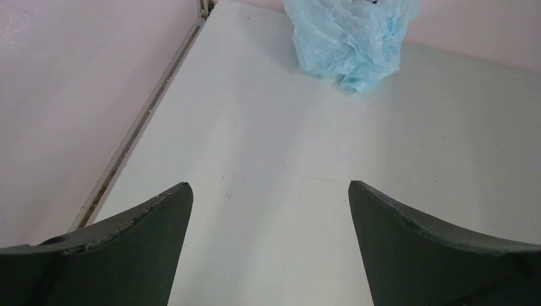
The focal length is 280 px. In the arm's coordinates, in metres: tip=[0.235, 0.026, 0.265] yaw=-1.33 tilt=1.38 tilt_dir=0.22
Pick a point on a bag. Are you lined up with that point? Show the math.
Bag: pixel (351, 38)
Spot straight below the gripper: (256, 259)
Error right in the picture ~ 0.154 m
Error up in the picture ~ 0.347 m
Picture right, in the arm's axes = (cos(yaw), sin(yaw)) = (cos(-1.33), sin(-1.33)) = (0.238, -0.971)
Picture up, in the arm's axes = (-sin(yaw), cos(yaw)) = (0.971, 0.238)
Move = error right * picture right + error up * picture up = 0.154 * (0.238, -0.971) + 0.347 * (0.971, 0.238) = (0.374, -0.067) m
Target = tip + move = (0.235, 0.026) + (0.374, -0.067) = (0.609, -0.041) m
Distance to move = sqrt(0.374**2 + (-0.067)**2) = 0.380 m
Lined up (within 0.02 m)? 0.380 >= 0.02, so no
